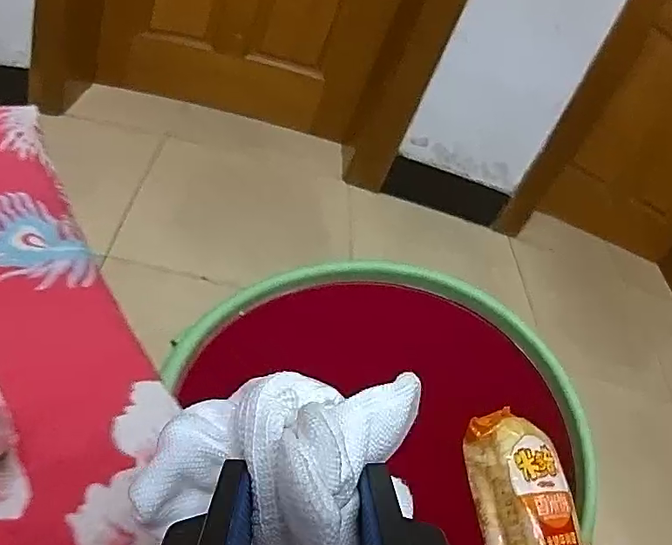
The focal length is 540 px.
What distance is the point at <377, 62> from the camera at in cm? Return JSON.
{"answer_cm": 139}
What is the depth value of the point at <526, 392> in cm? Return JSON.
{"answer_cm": 32}
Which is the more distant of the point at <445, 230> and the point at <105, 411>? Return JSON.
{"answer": "point at <445, 230>"}
